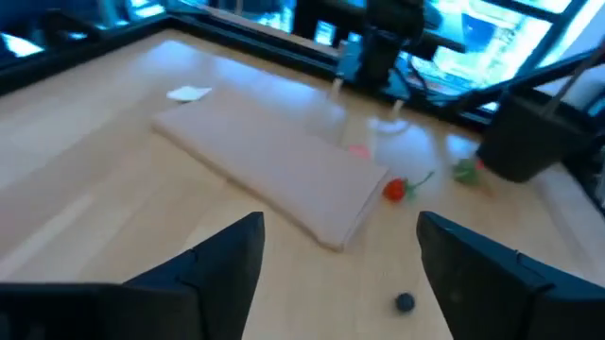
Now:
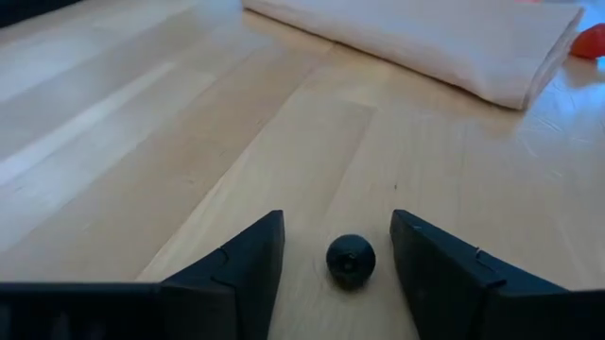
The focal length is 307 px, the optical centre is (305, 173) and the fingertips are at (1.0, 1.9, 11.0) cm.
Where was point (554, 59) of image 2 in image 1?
[368, 208]
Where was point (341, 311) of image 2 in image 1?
out of view
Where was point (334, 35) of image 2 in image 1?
[229, 174]
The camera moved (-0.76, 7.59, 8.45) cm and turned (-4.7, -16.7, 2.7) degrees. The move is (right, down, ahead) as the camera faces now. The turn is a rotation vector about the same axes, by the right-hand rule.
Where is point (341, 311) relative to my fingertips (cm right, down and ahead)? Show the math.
Match in image 1: out of view, so can't triangulate
Depth by eye ≈ 9.1 cm
Right of the camera = (x − centre x) × depth / focal length = (341 − 305) × 9.1 / 307 = 1.1 cm
Down from the camera = (y − centre y) × depth / focal length = (311 − 173) × 9.1 / 307 = 4.1 cm
Offset = (right, down, depth) − fingertips = (1.1, 4.1, 9.1) − (1.0, 1.9, 11.0) = (0.1, 2.2, -1.9) cm
Between the fingers? maybe
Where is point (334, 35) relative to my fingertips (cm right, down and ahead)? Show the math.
Match in image 1: (229, 174)
Lens distortion: small
With the camera's turn undone = (229, 174) rotated by (4.7, 16.7, -2.7) degrees = (319, 150)
Shift in y = 150 − 35 = 115 px
Pixels from centre = 150 − 173 = -23 px
Depth = (focal length × move down − pixels from centre × move ahead) / shift = (307 × 7.59 − (-23) × 8.45) / 115 = (2330.13 − (-194.35)) / 115 = 2524.48 / 115 = 22.0 cm
Right of the camera = (x − centre x) × depth / focal length = (334 − 305) × 22.0 / 307 = 2.1 cm
Down from the camera = (y − centre y) × depth / focal length = (35 − 173) × 22.0 / 307 = -9.9 cm
Offset = (right, down, depth) − fingertips = (2.1, -9.9, 22.0) − (1.0, 1.9, 11.0) = (1.1, -11.8, 11.0) cm
Between the fingers? no
